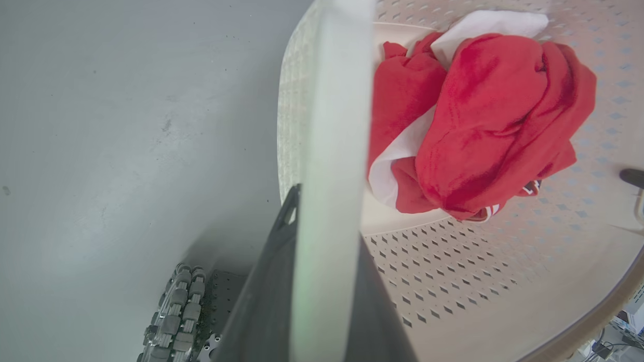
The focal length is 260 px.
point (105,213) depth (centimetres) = 40.0
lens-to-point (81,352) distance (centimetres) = 45.1
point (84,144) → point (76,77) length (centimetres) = 9.9
